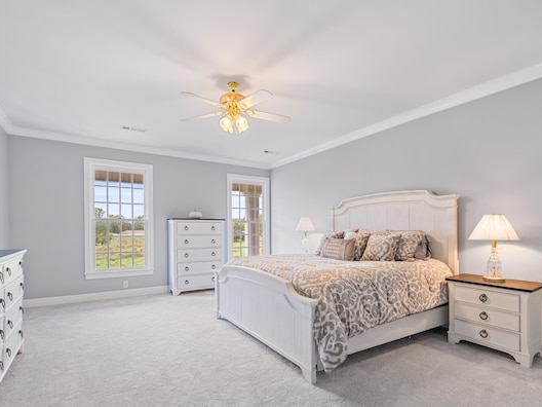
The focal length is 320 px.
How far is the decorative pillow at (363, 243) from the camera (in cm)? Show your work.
Endpoints: (364, 230), (354, 260)
True span: about 37.2 cm
Span in the image = sqrt((364 - 354)^2 + (260 - 230)^2) = 32 px
Depth = focal length * true span / span in the image = 320 * 37.2 / 32 = 372.0 cm
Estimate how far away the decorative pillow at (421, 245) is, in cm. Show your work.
Endpoints: (423, 232), (419, 259)
True span: about 30.7 cm
Span in the image = sqrt((423 - 419)^2 + (259 - 232)^2) = 27 px
Depth = focal length * true span / span in the image = 320 * 30.7 / 27 = 363.9 cm
